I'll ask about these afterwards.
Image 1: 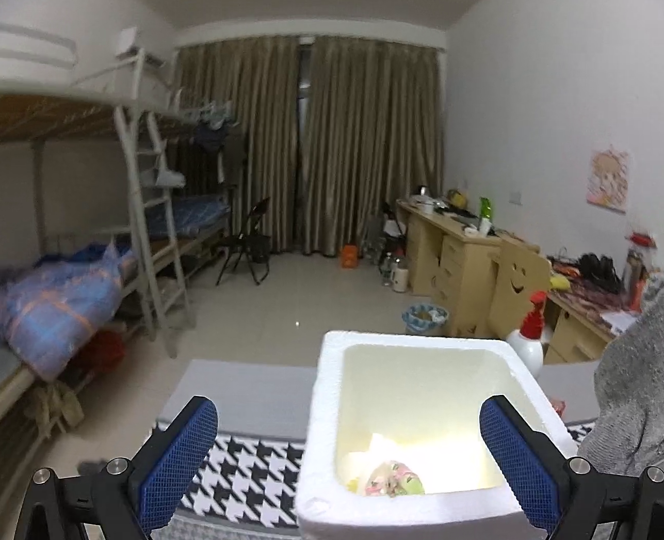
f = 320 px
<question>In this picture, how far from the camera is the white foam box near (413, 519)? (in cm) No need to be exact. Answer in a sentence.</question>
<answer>The camera depth at the white foam box near (413, 519) is 11 cm.</answer>
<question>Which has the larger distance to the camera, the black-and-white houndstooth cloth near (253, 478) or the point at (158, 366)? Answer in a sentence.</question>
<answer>Given the black-and-white houndstooth cloth near (253, 478) and the point at (158, 366), the farther one from the lens is the point at (158, 366).</answer>
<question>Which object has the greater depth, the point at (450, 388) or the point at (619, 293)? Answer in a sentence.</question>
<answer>Seen from the camera, of the point at (450, 388) and the point at (619, 293) the further one is the point at (619, 293).</answer>
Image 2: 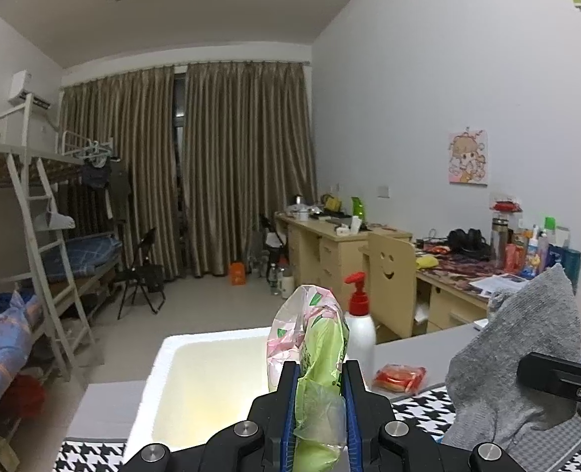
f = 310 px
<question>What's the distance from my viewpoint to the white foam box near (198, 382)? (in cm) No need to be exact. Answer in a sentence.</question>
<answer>The white foam box near (198, 382) sits 28 cm from the camera.</answer>
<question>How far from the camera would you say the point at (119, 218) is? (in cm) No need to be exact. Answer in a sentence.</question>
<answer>The point at (119, 218) has a depth from the camera of 312 cm.</answer>
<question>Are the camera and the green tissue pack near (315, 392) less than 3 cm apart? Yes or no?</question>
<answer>no</answer>
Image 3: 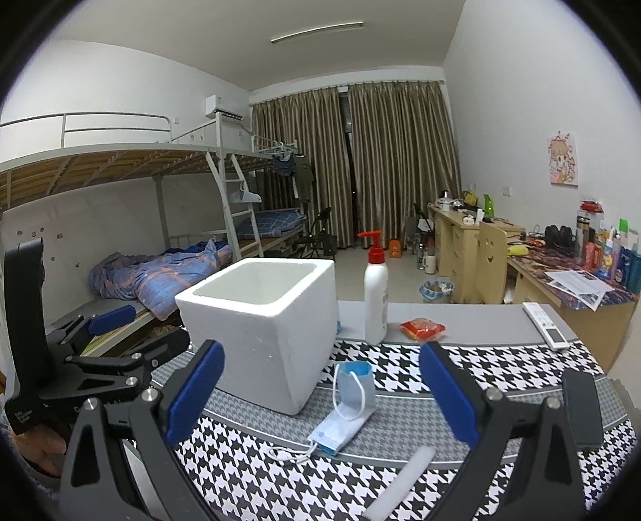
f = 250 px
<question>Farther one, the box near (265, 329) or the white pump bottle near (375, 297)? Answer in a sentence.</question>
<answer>When the box near (265, 329) and the white pump bottle near (375, 297) are compared by camera distance, the farther is the white pump bottle.</answer>
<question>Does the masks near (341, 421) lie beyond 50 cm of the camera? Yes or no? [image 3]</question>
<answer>no</answer>
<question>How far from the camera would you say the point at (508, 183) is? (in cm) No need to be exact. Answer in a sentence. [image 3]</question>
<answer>The camera's distance to the point at (508, 183) comes out to 157 cm.</answer>
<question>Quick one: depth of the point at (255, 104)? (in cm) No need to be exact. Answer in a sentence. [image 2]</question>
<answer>From the lens, the point at (255, 104) is about 359 cm away.</answer>
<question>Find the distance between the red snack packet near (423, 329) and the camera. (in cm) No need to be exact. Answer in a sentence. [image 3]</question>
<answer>The distance between the lens and the red snack packet near (423, 329) is 40 cm.</answer>
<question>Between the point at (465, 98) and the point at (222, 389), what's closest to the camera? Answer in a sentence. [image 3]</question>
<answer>Of the point at (465, 98) and the point at (222, 389), the lower depth value goes to the point at (222, 389).</answer>
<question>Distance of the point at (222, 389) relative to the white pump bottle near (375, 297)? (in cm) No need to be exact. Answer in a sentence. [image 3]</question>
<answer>The white pump bottle near (375, 297) and the point at (222, 389) sit about 28 cm from each other.</answer>
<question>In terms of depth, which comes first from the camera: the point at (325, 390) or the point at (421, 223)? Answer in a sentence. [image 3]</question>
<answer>Of the point at (325, 390) and the point at (421, 223), the camera is closer to the point at (325, 390).</answer>
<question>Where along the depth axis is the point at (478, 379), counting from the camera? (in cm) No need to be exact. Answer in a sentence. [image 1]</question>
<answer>The camera's distance to the point at (478, 379) comes out to 25 cm.</answer>
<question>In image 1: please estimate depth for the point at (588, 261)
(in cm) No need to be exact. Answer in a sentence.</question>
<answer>The point at (588, 261) has a depth from the camera of 106 cm.</answer>
